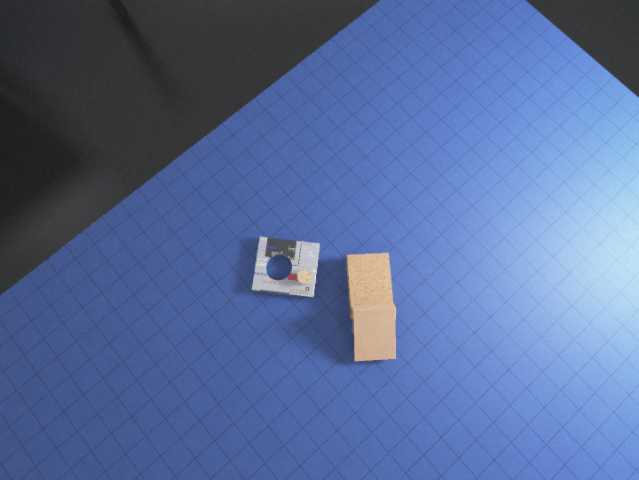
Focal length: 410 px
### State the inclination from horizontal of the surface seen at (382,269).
0 deg.

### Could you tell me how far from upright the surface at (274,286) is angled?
90 deg.

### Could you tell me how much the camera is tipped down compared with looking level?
78 deg.

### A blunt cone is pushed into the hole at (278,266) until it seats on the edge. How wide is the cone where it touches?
3.9 cm.

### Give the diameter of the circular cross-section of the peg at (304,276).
2.0 cm.

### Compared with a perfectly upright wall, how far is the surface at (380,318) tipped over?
60 deg.

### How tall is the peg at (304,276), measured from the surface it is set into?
1.3 cm.

